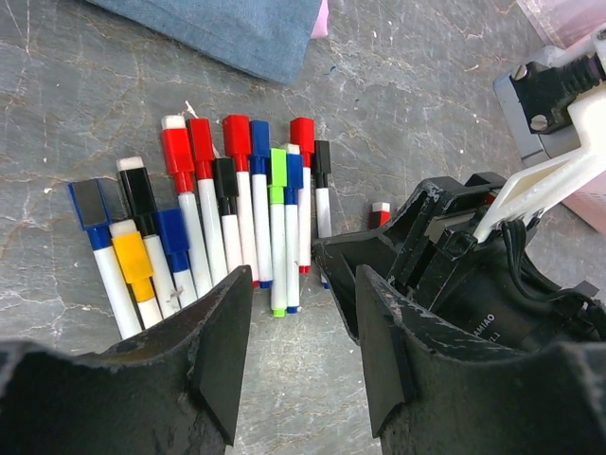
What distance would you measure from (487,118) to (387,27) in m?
0.175

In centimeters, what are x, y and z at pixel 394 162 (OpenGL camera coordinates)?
(7.4, 5.6, -32.1)

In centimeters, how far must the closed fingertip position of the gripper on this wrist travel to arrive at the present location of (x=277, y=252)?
8.9

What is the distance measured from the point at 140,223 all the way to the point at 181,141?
1.90 inches

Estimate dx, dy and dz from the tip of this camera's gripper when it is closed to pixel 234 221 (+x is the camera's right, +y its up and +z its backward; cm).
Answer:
(-4.2, 2.2, -6.9)

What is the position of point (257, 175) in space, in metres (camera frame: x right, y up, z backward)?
(-0.032, 0.031, -0.228)

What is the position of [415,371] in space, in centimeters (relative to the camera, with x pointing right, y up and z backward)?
(2.0, -2.7, -6.8)

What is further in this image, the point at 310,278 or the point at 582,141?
the point at 310,278

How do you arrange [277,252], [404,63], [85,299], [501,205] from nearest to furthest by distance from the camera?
[501,205] < [85,299] < [277,252] < [404,63]

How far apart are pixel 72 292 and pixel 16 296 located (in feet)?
0.069

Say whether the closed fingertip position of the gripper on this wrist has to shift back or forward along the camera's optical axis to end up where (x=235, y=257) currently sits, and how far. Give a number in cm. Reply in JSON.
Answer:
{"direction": "forward", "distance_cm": 6.9}

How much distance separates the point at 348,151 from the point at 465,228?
0.159 metres

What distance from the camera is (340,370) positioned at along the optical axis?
10.70 inches

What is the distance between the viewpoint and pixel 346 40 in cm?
29.4

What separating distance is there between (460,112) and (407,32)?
0.102m

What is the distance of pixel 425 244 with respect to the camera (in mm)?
161

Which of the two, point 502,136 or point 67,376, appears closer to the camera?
point 67,376

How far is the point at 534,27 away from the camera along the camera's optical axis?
1.692 feet

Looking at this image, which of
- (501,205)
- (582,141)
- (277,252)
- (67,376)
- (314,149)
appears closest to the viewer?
(67,376)

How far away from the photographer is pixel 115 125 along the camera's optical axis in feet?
0.625

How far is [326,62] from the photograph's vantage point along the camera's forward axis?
0.918 ft

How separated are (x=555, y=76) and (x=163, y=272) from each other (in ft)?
0.620

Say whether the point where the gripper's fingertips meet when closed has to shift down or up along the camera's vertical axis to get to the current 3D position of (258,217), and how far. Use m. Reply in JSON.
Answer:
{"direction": "up", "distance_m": 0.025}

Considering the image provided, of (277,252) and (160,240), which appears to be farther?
(277,252)

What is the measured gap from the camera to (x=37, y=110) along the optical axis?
17.1 cm

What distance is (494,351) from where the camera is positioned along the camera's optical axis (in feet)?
0.221

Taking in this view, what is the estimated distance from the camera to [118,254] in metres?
0.179
